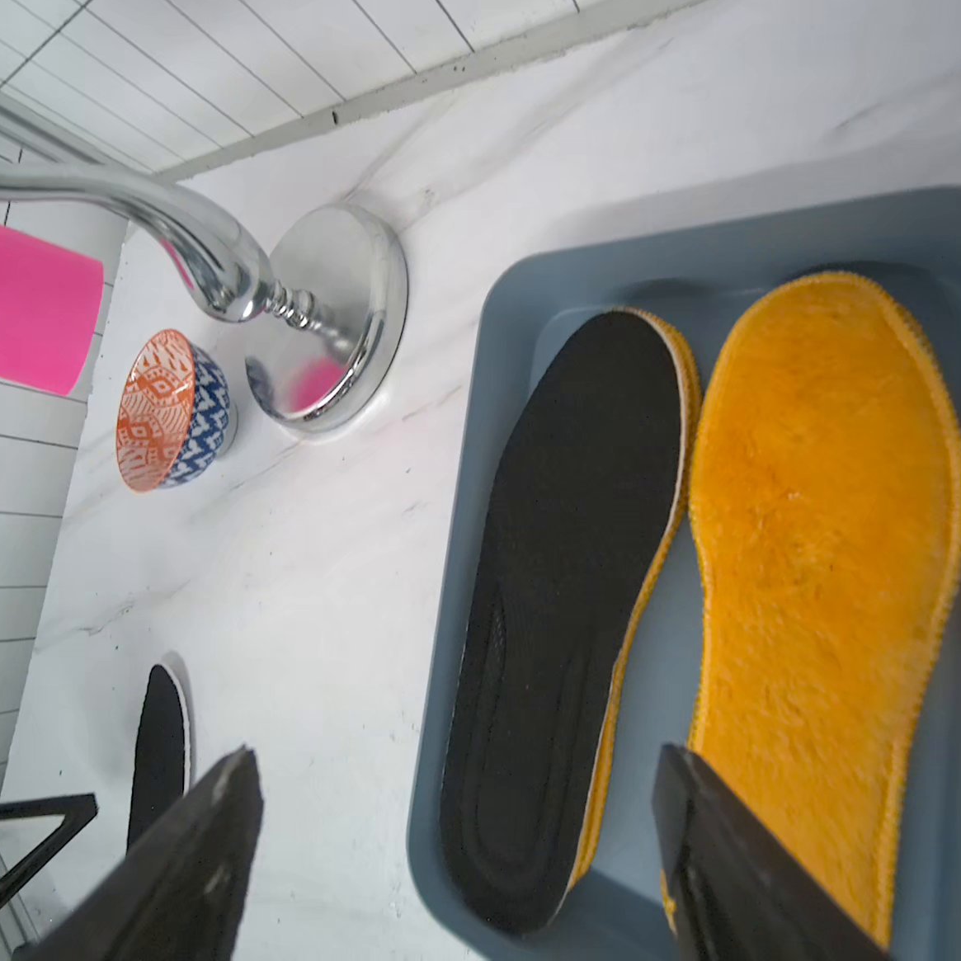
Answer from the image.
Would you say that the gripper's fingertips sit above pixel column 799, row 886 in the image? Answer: Yes
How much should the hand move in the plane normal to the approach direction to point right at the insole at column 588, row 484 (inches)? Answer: right: 2.1, down: 0.9
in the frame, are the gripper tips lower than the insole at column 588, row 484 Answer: Yes
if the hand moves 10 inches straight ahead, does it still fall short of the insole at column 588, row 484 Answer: No
